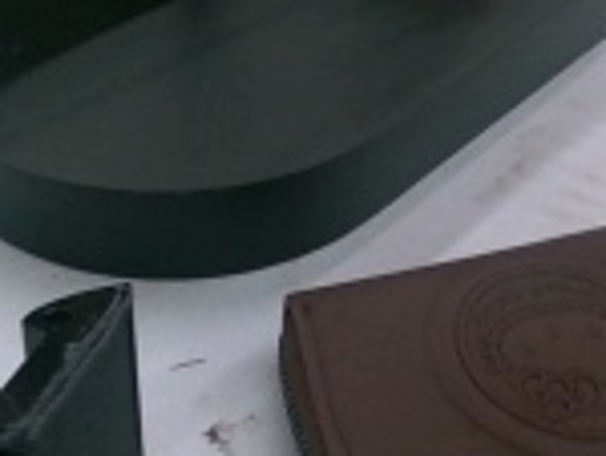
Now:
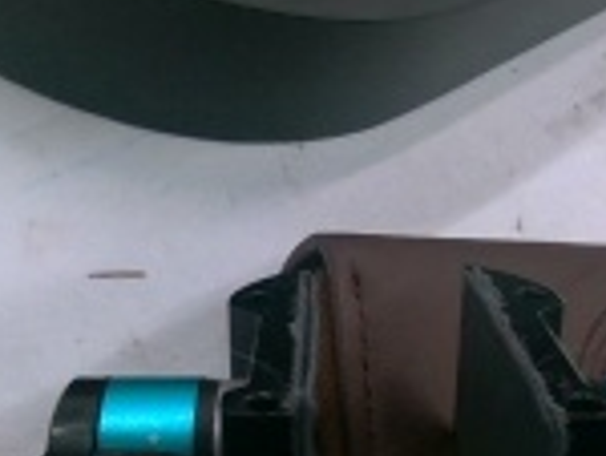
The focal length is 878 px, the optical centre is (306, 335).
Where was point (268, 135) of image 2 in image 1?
[269, 260]
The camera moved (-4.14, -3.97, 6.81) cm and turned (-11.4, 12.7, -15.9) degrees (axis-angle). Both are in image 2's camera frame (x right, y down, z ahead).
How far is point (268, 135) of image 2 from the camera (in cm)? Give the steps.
In image 1: (269, 260)
Lens distortion: small
Without the rotation = (269, 260) rotated by (11.4, -12.7, 15.9) degrees = (115, 38)
Disparity in x = 115 - 268 = -153 px
Pixels from centre = 115 - 306 = -191 px
Depth = (focal length * move right - pixels from centre * move ahead) / disparity = (878 * (-4.14) - (-191) * 6.81) / (-153) = (-3634.92 - (-1300.71)) / (-153) = -2334.21 / (-153) = 15.3 cm
